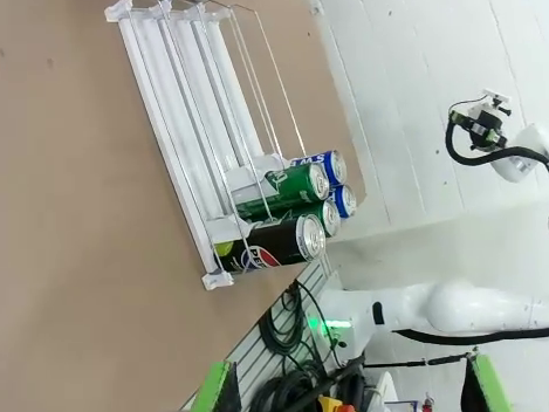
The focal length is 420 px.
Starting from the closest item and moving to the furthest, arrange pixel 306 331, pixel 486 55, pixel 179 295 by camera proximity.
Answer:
pixel 179 295, pixel 306 331, pixel 486 55

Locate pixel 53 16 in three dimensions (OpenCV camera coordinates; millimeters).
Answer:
(-242, -210, 389)

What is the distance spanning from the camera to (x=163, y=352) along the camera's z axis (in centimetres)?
44.6

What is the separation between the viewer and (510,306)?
0.787 meters

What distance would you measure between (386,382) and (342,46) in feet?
4.854

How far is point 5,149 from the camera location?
1.085 feet

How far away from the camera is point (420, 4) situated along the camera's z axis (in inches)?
65.97

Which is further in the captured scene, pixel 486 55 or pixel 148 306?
pixel 486 55

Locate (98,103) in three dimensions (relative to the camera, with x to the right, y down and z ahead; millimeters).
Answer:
(-194, -115, 434)

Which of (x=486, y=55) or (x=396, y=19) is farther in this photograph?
(x=396, y=19)

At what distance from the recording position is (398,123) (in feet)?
6.193

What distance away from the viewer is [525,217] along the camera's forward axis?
5.537 feet

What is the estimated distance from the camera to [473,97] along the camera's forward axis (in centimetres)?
168.7

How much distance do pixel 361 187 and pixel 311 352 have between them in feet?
1.441

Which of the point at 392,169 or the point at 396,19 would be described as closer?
the point at 396,19

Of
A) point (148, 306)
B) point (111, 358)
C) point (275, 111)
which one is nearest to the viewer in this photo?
point (111, 358)

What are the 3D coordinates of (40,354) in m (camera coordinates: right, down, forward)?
(-0.210, 0.128, 0.321)

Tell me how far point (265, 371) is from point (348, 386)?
372 mm

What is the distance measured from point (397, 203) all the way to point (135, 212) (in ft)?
5.626

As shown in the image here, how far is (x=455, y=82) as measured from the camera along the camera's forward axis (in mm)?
1705

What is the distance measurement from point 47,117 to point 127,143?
10.5cm

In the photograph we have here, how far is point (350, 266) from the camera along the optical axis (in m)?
2.198

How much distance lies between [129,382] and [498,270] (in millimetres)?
1858
